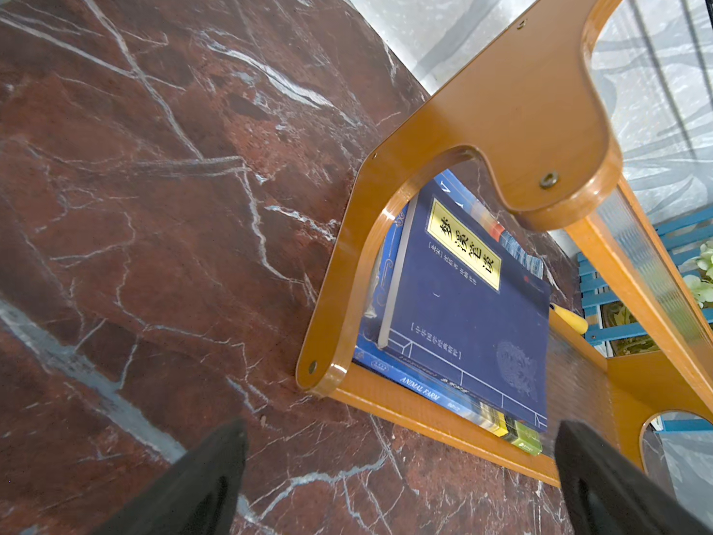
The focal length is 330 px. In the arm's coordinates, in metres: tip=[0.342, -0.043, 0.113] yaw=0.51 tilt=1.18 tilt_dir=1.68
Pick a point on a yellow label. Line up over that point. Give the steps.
Yellow label: pixel (471, 251)
Where the gripper would land: (254, 451)
Gap right in the picture ≈ 0.124 m
Gap up in the picture ≈ 0.136 m
Picture right, in the arm's axes = (cos(yaw), sin(yaw)) = (cos(0.51), sin(0.51)) = (0.873, 0.488)
Picture up, in the arm's axes = (-sin(yaw), cos(yaw)) = (-0.488, 0.873)
Move = gap right × picture right + gap up × picture up = 0.124 × (0.873, 0.488) + 0.136 × (-0.488, 0.873) = (0.042, 0.179) m
New position = tip + move = (0.342, -0.043) + (0.042, 0.179) = (0.384, 0.136) m
Distance to move = √(0.042² + 0.179²) = 0.184 m
Lined up before moving (within 0.02 m)? 0.184 ≥ 0.02, so no
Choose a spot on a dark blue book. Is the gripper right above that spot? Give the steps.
Dark blue book: pixel (465, 318)
Where the gripper would land: (254, 451)
Gap right in the picture ≈ 0.115 m
Gap up in the picture ≈ 0.081 m
Picture right, in the arm's axes = (cos(yaw), sin(yaw)) = (cos(0.51), sin(0.51)) = (0.873, 0.488)
Picture up, in the arm's axes = (-sin(yaw), cos(yaw)) = (-0.488, 0.873)
Move = gap right × picture right + gap up × picture up = 0.115 × (0.873, 0.488) + 0.081 × (-0.488, 0.873) = (0.061, 0.127) m
New position = tip + move = (0.342, -0.043) + (0.061, 0.127) = (0.403, 0.084) m
Distance to move = √(0.061² + 0.127²) = 0.141 m
Lined up (within 0.02 m)? 0.141 ≥ 0.02, so no
